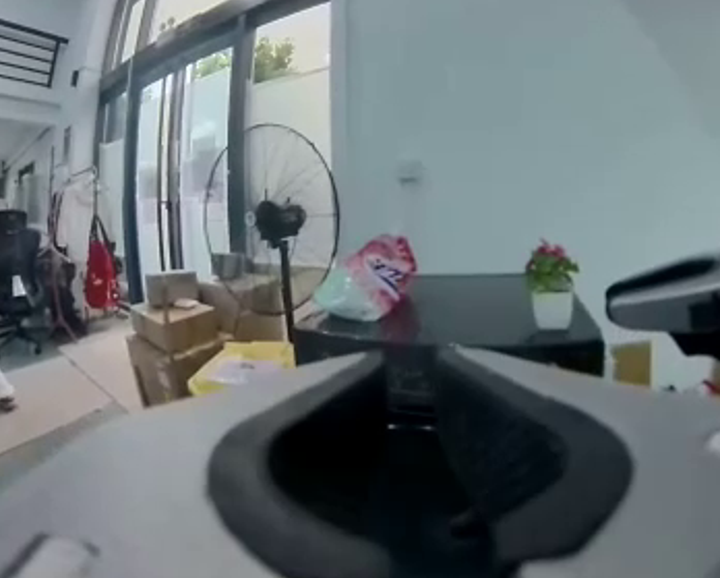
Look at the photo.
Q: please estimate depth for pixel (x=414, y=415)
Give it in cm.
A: 57.6
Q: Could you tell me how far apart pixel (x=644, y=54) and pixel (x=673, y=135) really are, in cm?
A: 34.8
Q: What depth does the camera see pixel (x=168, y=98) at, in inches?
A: 85.1
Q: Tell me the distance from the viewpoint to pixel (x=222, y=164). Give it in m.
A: 2.016
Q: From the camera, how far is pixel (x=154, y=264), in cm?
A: 265.8
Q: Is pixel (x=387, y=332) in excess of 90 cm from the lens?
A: No.
